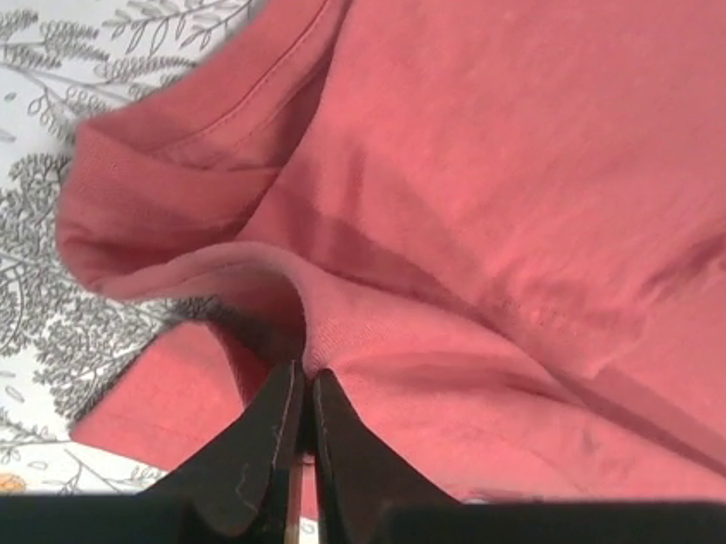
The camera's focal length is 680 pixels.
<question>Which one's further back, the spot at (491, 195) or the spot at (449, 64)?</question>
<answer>The spot at (491, 195).</answer>
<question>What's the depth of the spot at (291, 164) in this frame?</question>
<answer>21.2 cm.</answer>
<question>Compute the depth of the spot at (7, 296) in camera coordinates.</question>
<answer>21.5 cm.</answer>
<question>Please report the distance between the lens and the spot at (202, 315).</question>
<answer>24.2 cm.</answer>
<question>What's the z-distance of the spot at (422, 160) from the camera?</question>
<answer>23.0 cm.</answer>
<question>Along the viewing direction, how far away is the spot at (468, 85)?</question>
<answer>21.9 cm.</answer>
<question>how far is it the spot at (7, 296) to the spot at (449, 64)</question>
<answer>16.2 cm.</answer>
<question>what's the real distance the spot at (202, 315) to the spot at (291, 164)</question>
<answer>6.8 cm.</answer>
